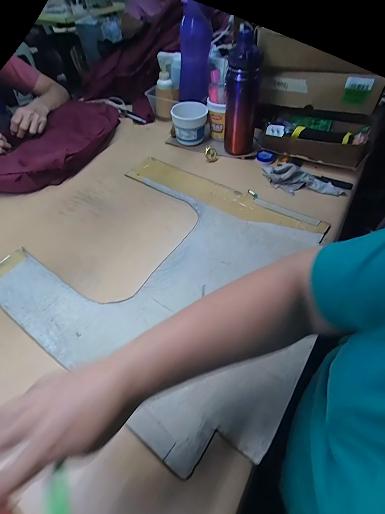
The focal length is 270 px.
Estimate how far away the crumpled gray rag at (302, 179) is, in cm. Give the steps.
Edges: (267, 165), (336, 196)
Real span ≈ 16.3 cm
Span in pixels = √((336 - 267)² + (196 - 165)²) = 76 px
Distance from the camera = focal length · real span / span in pixels = 270 · 16.3 / 76 = 57.9 cm
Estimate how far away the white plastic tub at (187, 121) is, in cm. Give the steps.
Edges: (189, 101), (189, 146)
Real span ≈ 11.8 cm
Span in pixels = 146 - 101 = 45 px
Distance from the camera = focal length · real span / span in pixels = 270 · 11.8 / 45 = 70.8 cm
